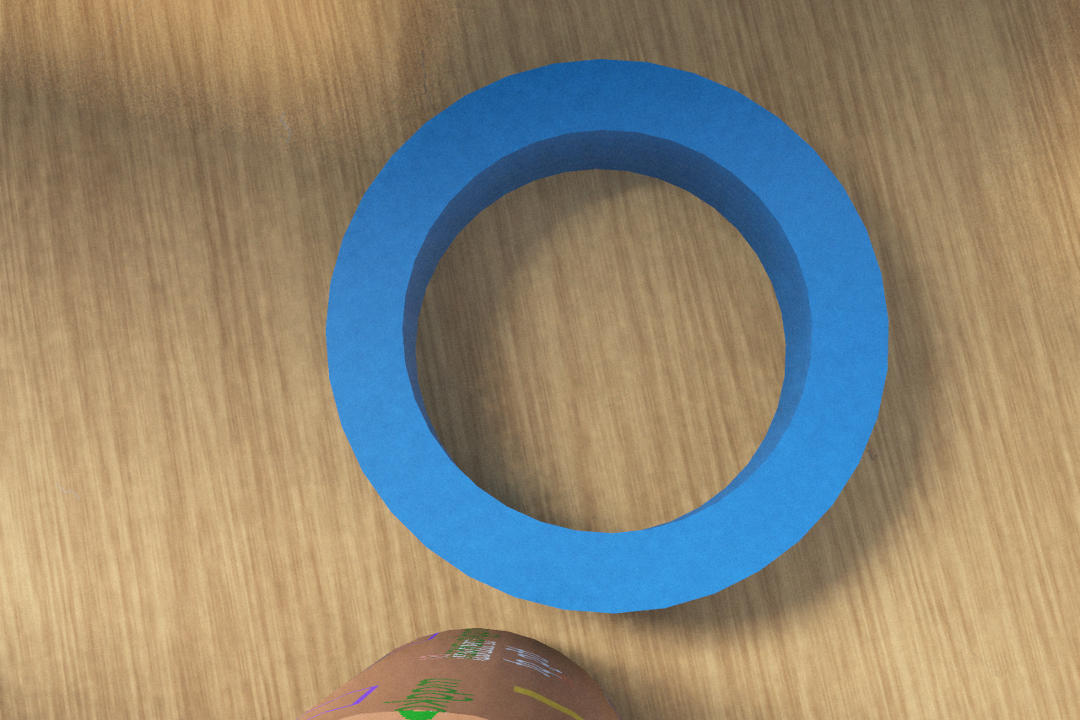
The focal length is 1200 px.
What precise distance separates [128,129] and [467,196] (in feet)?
0.253

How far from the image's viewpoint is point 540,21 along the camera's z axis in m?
0.257

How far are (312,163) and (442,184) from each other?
4.0 centimetres

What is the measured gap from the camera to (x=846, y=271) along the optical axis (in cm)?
22.4

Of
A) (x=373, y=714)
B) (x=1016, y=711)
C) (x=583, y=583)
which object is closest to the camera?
(x=373, y=714)

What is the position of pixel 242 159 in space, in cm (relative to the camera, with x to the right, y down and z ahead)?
(-6.3, -4.2, 25.2)

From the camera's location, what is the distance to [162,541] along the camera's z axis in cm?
24.0

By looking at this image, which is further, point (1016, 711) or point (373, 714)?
point (1016, 711)

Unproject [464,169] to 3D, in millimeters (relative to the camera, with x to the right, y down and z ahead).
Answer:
(-14, -36, 227)

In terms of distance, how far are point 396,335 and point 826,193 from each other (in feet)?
0.279

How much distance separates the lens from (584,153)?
241 millimetres

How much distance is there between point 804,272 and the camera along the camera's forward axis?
0.734ft

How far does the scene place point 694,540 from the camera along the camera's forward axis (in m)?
0.216

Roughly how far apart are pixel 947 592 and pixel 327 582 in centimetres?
12.3

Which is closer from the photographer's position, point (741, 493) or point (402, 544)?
point (741, 493)

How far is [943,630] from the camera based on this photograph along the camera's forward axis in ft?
0.778

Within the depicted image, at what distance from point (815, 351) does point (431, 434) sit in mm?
72

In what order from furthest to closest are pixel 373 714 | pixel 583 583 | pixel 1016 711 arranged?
1. pixel 1016 711
2. pixel 583 583
3. pixel 373 714

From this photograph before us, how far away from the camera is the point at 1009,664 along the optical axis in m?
0.236

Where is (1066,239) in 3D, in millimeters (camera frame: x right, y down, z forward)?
(110, -25, 250)

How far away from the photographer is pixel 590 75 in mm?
230

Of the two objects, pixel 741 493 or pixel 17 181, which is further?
pixel 17 181

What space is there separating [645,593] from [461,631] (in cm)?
3.6
